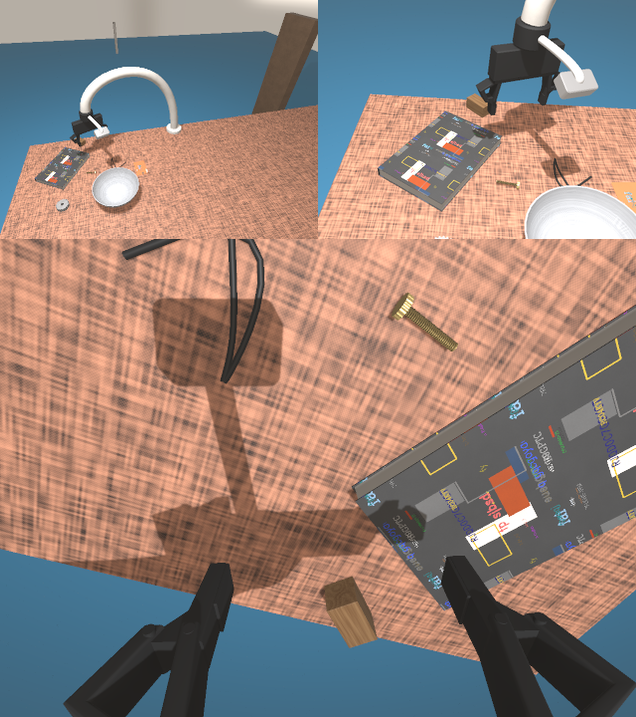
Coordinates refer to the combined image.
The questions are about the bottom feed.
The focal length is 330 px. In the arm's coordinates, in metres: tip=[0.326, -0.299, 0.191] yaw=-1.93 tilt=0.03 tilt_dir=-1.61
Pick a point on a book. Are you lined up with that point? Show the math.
Book: pixel (519, 468)
Spot straight below the gripper: (324, 479)
Offset right in the image ~ 0.133 m
Offset up in the image ~ 0.015 m
Image right, in the arm's axes = (cos(yaw), sin(yaw)) = (cos(-1.93), sin(-1.93)) = (-0.352, -0.936)
Image up, in the arm's axes = (-sin(yaw), cos(yaw)) = (0.936, -0.352)
Move = offset right * image right + offset up * image up = 0.133 * (-0.352, -0.936) + 0.015 * (0.936, -0.352) = (-0.033, -0.130) m
Goal = tip + move = (0.326, -0.299) + (-0.033, -0.130) = (0.293, -0.429) m
Distance to move = sqrt((-0.033)**2 + (-0.130)**2) = 0.134 m
Lined up (within 0.02 m)? 0.134 >= 0.02, so no
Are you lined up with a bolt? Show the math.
Bolt: pixel (421, 322)
Spot straight below the gripper: (324, 479)
Offset right in the image ~ 0.056 m
Offset up in the image ~ 0.107 m
Image right, in the arm's axes = (cos(yaw), sin(yaw)) = (cos(-1.93), sin(-1.93)) = (-0.352, -0.936)
Image up, in the arm's axes = (-sin(yaw), cos(yaw)) = (0.936, -0.352)
Move = offset right * image right + offset up * image up = 0.056 * (-0.352, -0.936) + 0.107 * (0.936, -0.352) = (0.080, -0.090) m
Goal = tip + move = (0.326, -0.299) + (0.080, -0.090) = (0.406, -0.389) m
Distance to move = sqrt(0.080**2 + (-0.090)**2) = 0.120 m
Lined up (within 0.02 m)? 0.120 >= 0.02, so no
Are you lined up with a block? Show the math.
Block: pixel (350, 612)
Spot straight below the gripper: (324, 479)
Offset right in the image ~ 0.019 m
Offset up in the image ~ -0.113 m
Image right, in the arm's axes = (cos(yaw), sin(yaw)) = (cos(-1.93), sin(-1.93)) = (-0.352, -0.936)
Image up, in the arm's axes = (-sin(yaw), cos(yaw)) = (0.936, -0.352)
Move = offset right * image right + offset up * image up = 0.019 * (-0.352, -0.936) + (-0.113) * (0.936, -0.352) = (-0.112, 0.022) m
Goal = tip + move = (0.326, -0.299) + (-0.112, 0.022) = (0.214, -0.277) m
Distance to move = sqrt((-0.112)**2 + 0.022**2) = 0.114 m
Lined up (within 0.02 m)? 0.114 >= 0.02, so no
